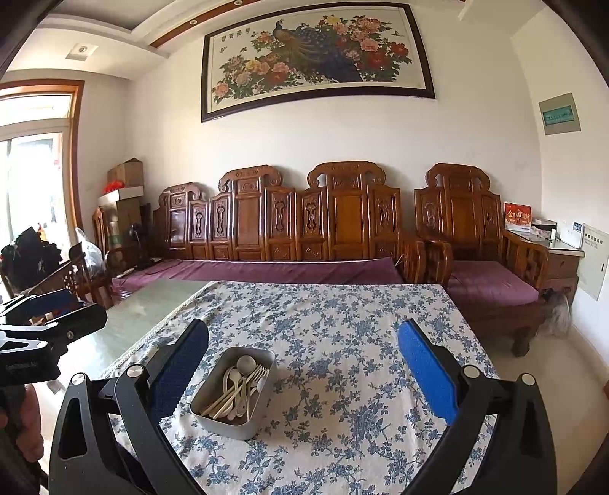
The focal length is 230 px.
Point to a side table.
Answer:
(560, 255)

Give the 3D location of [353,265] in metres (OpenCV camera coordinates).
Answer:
(0.306, 0.049, 1.397)

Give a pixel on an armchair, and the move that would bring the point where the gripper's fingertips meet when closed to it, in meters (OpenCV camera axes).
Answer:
[483,259], offset (1.244, -0.020, 1.135)

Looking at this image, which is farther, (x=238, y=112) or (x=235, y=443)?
(x=238, y=112)

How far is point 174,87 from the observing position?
5.064 feet

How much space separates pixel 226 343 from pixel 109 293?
1.653 metres

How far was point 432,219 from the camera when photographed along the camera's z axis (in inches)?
53.68

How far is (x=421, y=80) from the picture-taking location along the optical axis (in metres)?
1.143

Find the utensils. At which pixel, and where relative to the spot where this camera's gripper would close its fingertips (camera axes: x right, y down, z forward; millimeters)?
[240,388], offset (-128, 229, 279)

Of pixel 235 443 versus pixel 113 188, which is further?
pixel 113 188

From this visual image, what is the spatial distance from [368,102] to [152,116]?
2030mm

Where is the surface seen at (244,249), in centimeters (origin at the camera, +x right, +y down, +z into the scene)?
(-42.9, -5.5, 168.5)

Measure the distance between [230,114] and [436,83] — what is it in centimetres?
159.4

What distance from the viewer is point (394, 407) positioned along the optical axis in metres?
0.358

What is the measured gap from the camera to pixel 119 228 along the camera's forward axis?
159.4cm

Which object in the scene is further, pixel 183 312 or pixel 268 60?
pixel 268 60

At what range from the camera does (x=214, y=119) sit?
1581 millimetres

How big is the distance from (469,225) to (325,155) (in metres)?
1.105

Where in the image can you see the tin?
(228, 421)

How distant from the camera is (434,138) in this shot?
1.282 m

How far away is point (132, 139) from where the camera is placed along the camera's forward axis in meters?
1.791
